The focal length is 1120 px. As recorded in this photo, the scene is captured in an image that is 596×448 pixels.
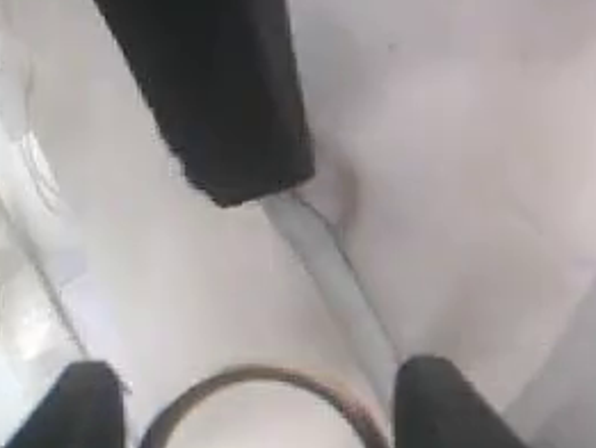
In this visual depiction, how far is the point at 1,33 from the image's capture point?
12.07 inches

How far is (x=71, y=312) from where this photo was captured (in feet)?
1.048

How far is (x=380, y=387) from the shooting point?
206mm

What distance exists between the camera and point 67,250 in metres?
0.316

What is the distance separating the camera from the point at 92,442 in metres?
0.101

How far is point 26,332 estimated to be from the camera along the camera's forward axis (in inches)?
12.76

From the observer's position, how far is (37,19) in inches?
11.42
